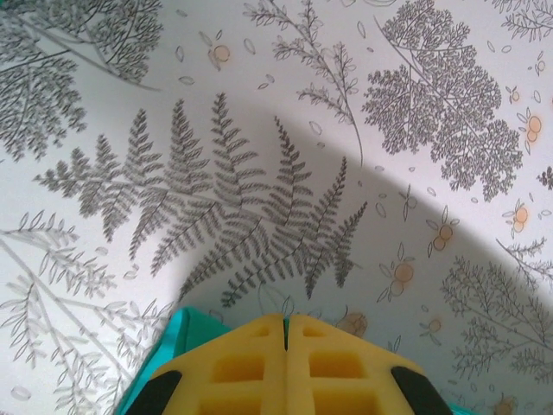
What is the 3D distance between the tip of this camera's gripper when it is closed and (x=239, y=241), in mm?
82

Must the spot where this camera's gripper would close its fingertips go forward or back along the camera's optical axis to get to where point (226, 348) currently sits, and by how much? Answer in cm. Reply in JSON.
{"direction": "back", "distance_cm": 2.1}

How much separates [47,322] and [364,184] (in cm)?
16.9

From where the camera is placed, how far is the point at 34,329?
14.8cm

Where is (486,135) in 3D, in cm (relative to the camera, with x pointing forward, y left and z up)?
(20.8, -12.9, 4.5)

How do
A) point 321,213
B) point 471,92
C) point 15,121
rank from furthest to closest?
point 471,92 > point 321,213 > point 15,121

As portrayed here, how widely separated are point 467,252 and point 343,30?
153 mm

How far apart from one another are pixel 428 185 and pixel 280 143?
0.308 ft

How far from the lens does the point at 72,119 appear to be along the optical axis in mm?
146

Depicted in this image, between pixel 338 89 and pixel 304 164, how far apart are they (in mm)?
44

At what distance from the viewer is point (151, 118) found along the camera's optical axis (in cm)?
15.5

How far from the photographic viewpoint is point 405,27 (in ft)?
0.614

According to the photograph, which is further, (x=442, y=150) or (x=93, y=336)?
(x=442, y=150)

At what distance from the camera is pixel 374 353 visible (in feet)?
0.229

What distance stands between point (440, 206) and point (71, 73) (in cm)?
20.4

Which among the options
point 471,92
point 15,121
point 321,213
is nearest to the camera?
point 15,121

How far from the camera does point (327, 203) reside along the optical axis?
7.17 inches

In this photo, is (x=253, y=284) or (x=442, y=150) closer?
(x=253, y=284)

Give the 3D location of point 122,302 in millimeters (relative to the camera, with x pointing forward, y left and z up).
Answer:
(157, 74, -44)

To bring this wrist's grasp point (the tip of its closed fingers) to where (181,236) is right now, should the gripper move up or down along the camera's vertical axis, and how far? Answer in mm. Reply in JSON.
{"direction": "up", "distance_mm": 21}

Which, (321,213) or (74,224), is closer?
(74,224)

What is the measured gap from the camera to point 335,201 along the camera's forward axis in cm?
18.3

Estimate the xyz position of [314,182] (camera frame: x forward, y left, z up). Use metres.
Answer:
(0.179, -0.019, 0.013)

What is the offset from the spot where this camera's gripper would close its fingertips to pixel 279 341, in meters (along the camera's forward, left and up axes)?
(-0.019, 0.002, 0.004)

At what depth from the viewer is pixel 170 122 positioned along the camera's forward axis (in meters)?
0.157

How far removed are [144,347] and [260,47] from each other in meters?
0.158

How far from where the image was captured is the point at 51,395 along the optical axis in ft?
0.498
